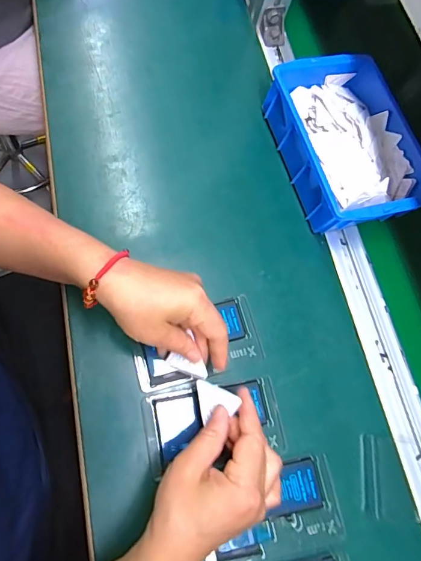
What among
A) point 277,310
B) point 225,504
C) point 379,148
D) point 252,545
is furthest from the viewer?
point 379,148

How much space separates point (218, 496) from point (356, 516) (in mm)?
172

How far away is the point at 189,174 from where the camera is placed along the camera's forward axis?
0.47m

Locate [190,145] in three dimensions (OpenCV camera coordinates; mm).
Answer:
(-24, -164, 478)

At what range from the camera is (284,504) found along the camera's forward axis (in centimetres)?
39.0

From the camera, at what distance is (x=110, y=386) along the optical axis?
0.40 m

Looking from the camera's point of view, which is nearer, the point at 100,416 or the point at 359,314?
the point at 100,416

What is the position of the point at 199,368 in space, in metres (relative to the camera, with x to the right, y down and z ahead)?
(-0.012, 0.079, 0.382)

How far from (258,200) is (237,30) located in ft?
0.88

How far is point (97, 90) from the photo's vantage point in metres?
0.48

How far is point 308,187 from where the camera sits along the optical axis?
453 millimetres

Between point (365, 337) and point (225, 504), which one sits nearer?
point (225, 504)

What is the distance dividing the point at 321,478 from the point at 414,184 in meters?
0.32

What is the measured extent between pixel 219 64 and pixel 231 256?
0.27 m

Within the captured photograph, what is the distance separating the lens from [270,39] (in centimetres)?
54.3

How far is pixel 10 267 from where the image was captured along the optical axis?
14.79 inches

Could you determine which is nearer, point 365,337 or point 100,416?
point 100,416

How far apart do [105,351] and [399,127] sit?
0.41 m

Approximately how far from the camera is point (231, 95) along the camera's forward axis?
505 mm

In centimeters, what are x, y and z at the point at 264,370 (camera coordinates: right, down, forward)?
(5.1, 8.6, 41.9)

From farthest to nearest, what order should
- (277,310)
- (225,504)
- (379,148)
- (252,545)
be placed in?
(379,148) → (277,310) → (252,545) → (225,504)

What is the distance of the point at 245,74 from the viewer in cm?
52.4

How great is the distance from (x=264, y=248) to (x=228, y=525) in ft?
0.87
